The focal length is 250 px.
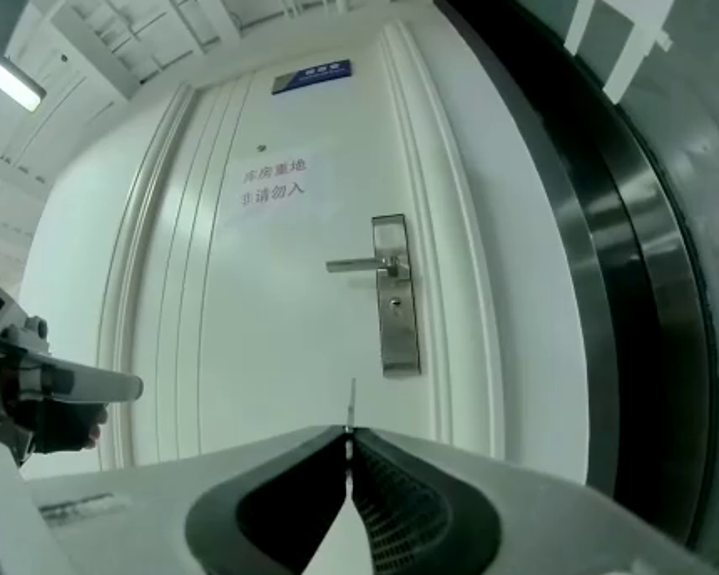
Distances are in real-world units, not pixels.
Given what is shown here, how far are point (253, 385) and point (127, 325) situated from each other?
0.472m

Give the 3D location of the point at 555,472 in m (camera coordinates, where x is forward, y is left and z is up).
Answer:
(0.328, -0.361, -0.331)

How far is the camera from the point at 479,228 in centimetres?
45.2

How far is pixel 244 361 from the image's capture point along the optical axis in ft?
1.679

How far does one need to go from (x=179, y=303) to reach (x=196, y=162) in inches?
19.63

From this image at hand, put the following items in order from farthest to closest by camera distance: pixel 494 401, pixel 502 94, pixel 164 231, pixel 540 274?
pixel 164 231 > pixel 502 94 > pixel 540 274 > pixel 494 401

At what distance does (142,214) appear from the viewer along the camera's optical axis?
66.8 centimetres

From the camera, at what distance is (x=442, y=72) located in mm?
629

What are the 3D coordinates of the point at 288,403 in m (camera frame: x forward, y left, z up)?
(0.473, 0.144, -0.236)

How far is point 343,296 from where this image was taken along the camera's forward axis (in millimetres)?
516

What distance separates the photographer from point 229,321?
544mm

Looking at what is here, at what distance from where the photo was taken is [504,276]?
44.3cm

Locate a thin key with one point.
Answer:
[350, 413]

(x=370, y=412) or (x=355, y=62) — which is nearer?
(x=370, y=412)

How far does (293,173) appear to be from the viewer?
0.629m

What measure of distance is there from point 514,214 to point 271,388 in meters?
0.622

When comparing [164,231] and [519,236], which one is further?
[164,231]

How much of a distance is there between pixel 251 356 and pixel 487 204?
0.599m

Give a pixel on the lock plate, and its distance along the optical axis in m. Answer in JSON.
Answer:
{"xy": [393, 298], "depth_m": 0.487}
